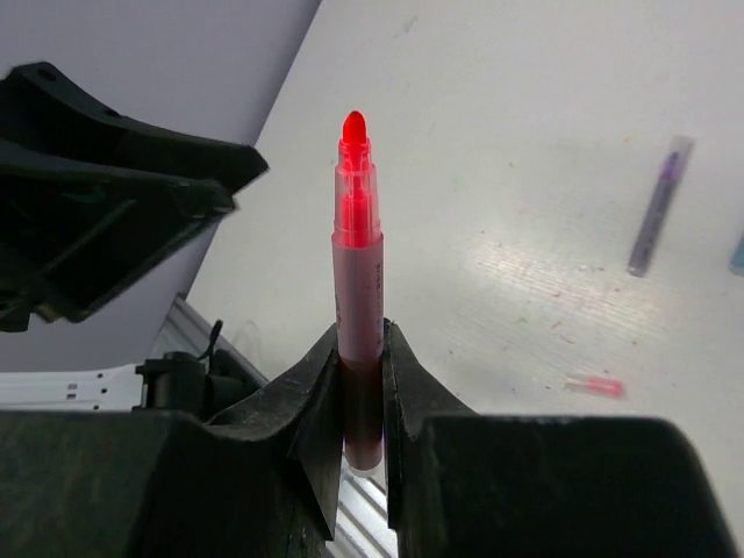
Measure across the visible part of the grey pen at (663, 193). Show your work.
Physical span ≈ 12.4 cm
Opposite edges: (633, 275), (685, 137)
Span in the image = √((685 − 633)² + (275 − 137)²) = 147 px
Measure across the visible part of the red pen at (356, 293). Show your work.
Physical span ≈ 1.0 cm
Opposite edges: (336, 293), (381, 293)
Span in the image = 381 − 336 = 45 px
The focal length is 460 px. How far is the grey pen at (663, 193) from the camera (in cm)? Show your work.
Distance from the camera = focal length × physical span ÷ span in the image = 460 × 12.4 ÷ 147 = 38.8 cm
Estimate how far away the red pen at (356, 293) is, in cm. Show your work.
Distance from the camera = focal length × physical span ÷ span in the image = 460 × 1.0 ÷ 45 = 10.2 cm
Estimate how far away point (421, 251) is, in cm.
51.4
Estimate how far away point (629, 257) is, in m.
0.38
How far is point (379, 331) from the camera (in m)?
0.11
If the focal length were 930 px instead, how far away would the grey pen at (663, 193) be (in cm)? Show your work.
Distance from the camera = focal length × physical span ÷ span in the image = 930 × 12.4 ÷ 147 = 78.4 cm
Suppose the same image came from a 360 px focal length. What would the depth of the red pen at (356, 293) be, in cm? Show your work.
Distance from the camera = focal length × physical span ÷ span in the image = 360 × 1.0 ÷ 45 = 8.0 cm
